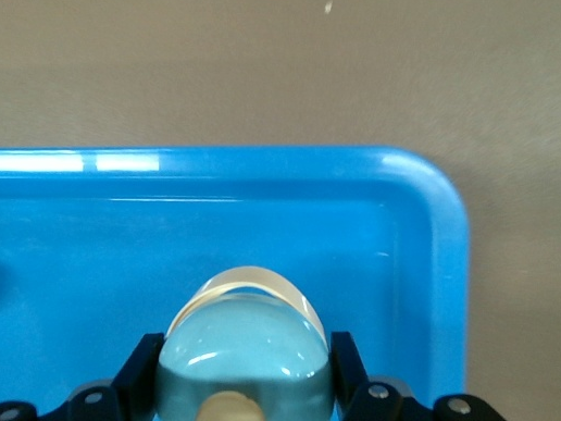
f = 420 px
1. Need to know if the pale blue domed bell at pixel (x=245, y=392) is further from the camera than point (x=446, y=89). Yes or no?
no
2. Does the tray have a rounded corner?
Yes, the tray's visible corner is rounded.
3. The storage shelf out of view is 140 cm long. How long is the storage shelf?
140 cm
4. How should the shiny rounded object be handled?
Grip it gently but evenly on both sides, since its smooth curved surface could slip.
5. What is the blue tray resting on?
A brownish surface
